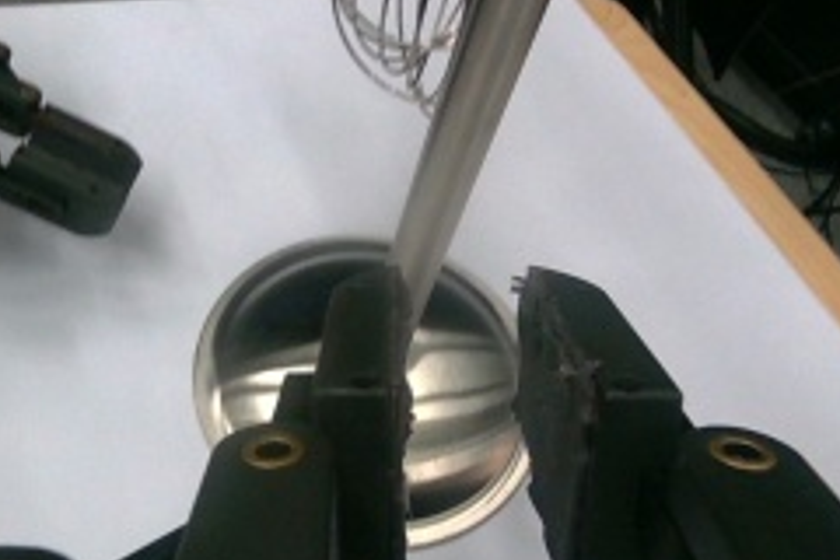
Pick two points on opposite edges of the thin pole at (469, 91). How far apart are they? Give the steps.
Physical size ≈ 1.6 cm
Edge pixels: (446, 83), (505, 105)
Size in pixels = √((505 - 446)² + (105 - 83)²) = 63 px
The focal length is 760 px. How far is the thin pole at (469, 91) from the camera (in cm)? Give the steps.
Depth = focal length · physical size / size in pixels = 760 · 1.6 / 63 = 19.3 cm
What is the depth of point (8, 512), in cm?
26.3
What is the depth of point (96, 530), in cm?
26.6
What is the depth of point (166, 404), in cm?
29.8
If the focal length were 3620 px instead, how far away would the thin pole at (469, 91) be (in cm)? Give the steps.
Depth = focal length · physical size / size in pixels = 3620 · 1.6 / 63 = 91.9 cm
